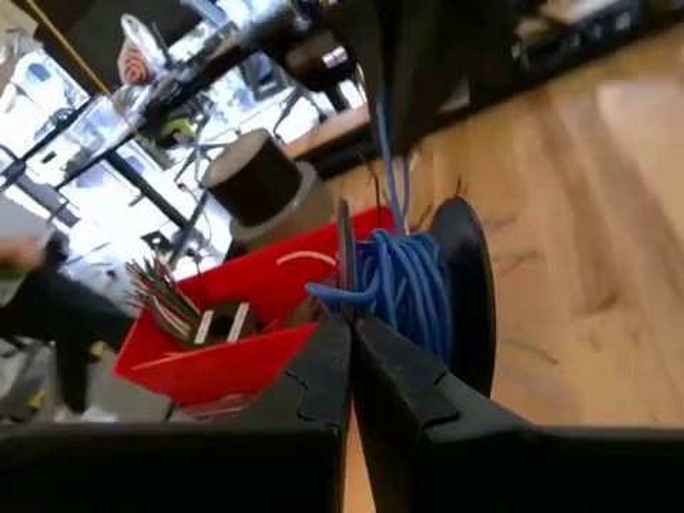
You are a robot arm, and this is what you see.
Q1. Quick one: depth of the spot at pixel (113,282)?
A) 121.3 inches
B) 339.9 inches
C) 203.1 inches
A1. A) 121.3 inches

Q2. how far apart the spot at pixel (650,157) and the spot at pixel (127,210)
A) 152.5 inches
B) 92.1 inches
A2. A) 152.5 inches

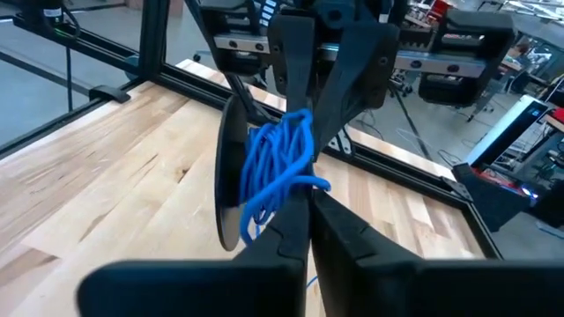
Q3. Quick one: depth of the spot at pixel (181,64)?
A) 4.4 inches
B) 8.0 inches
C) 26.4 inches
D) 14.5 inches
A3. C) 26.4 inches

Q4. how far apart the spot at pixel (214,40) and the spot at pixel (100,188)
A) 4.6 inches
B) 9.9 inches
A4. B) 9.9 inches

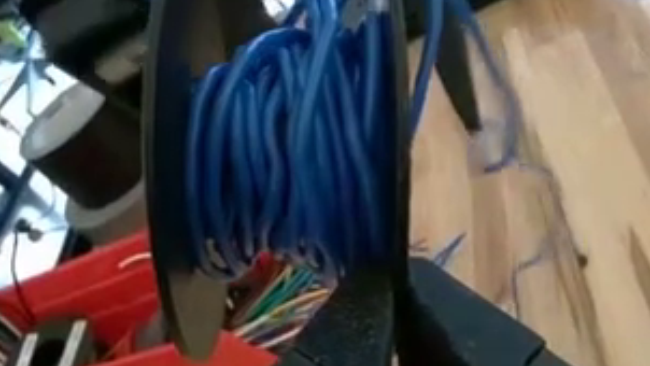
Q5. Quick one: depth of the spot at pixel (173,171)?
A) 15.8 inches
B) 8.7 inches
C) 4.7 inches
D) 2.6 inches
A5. C) 4.7 inches

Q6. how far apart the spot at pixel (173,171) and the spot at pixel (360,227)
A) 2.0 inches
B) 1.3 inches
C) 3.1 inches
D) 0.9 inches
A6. B) 1.3 inches

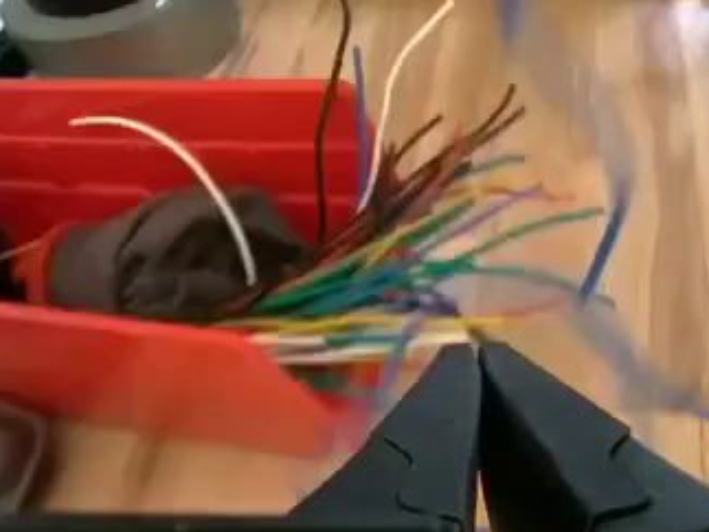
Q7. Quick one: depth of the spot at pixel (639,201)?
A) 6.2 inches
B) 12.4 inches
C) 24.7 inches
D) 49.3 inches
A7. B) 12.4 inches

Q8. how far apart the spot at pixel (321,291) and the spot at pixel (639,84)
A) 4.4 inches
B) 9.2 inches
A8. B) 9.2 inches

